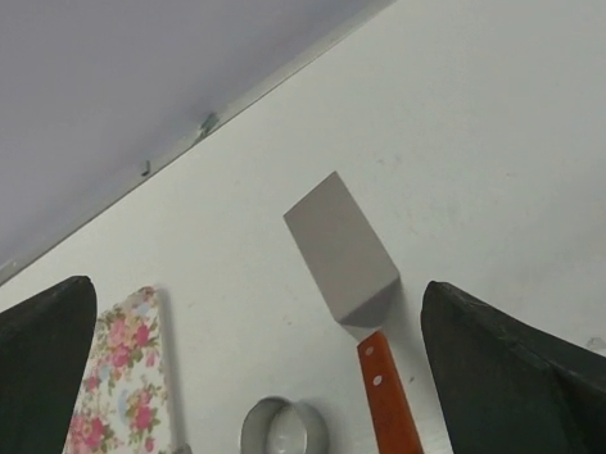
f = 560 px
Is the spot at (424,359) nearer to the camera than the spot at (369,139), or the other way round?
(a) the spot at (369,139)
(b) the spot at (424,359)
b
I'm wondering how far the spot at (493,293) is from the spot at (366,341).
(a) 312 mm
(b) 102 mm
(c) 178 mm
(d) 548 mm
b
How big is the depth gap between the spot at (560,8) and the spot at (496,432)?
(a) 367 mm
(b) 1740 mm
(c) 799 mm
a
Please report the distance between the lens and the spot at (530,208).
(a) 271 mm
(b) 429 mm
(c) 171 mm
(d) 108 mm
b
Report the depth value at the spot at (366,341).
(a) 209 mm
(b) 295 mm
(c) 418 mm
c
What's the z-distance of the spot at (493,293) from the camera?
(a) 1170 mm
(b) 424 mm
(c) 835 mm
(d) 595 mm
b
